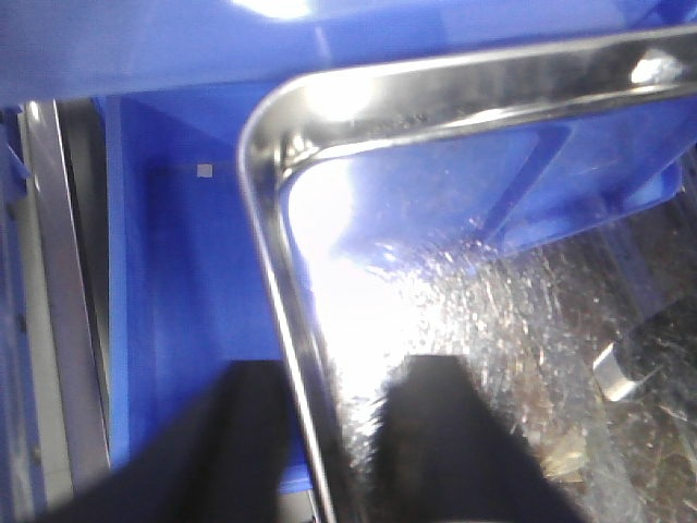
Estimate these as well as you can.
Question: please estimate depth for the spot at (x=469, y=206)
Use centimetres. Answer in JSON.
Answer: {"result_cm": 17.2}

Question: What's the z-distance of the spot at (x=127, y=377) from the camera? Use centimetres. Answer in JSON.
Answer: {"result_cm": 35.3}

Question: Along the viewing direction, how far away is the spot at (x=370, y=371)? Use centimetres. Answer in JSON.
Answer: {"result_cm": 14.7}

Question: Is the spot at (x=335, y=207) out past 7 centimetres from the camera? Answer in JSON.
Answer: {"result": true}

